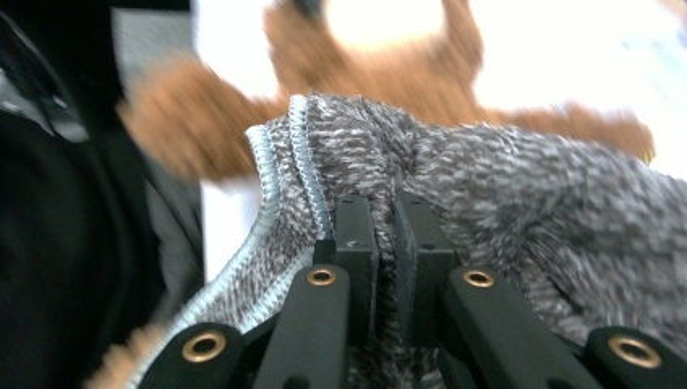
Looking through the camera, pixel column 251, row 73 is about 12.0 inches away.
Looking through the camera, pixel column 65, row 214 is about 10.3 inches away.
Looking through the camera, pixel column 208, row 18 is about 13.7 inches away.
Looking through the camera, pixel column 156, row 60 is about 51.1 inches away.
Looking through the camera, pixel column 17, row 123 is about 11.3 inches away.
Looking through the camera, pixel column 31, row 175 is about 10.6 inches away.
